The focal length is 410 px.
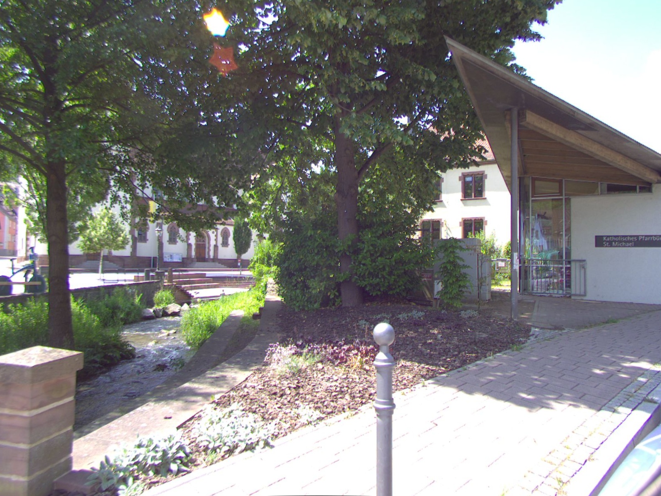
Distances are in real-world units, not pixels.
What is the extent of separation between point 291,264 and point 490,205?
75.7 feet

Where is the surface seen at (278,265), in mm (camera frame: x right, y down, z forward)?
(-1601, 529, 12472)

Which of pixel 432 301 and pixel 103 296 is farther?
pixel 103 296

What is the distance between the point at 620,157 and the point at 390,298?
20.5 ft

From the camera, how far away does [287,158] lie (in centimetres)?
1486

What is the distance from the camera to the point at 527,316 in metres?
8.04

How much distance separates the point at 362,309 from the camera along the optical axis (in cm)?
872

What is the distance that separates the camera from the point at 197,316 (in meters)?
14.8

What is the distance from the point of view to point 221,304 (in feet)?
63.1

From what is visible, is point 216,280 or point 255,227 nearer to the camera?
point 255,227

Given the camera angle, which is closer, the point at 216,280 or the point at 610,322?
the point at 610,322

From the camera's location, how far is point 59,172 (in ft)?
33.4

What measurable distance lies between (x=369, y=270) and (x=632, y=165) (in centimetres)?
683

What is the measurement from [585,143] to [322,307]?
268 inches

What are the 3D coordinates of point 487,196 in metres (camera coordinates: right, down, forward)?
(11.25, -3.59, 29.70)

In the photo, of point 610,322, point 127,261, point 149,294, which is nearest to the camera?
point 610,322

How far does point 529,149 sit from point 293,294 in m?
7.05

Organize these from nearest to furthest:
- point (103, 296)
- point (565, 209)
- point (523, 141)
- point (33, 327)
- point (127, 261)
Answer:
point (523, 141), point (33, 327), point (565, 209), point (103, 296), point (127, 261)

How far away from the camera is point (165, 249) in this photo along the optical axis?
54131 mm

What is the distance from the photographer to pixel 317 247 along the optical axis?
10.1m

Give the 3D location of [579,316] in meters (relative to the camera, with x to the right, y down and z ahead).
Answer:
(4.93, 1.31, 8.26)

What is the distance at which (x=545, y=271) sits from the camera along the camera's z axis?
12.7 m

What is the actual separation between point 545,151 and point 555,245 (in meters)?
3.41
